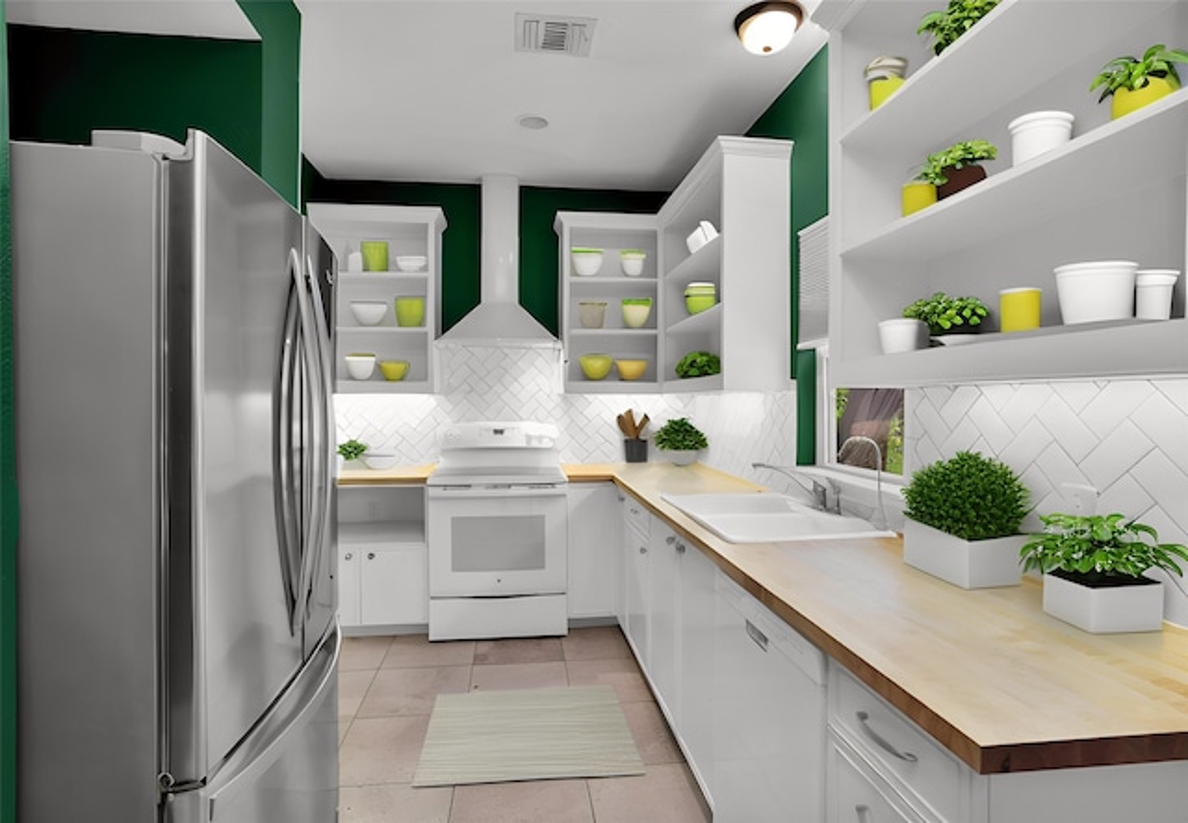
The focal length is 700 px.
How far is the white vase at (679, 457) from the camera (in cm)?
430.9
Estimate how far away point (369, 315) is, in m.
4.176
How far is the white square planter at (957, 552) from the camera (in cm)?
160.9
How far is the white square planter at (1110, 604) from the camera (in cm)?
129.9
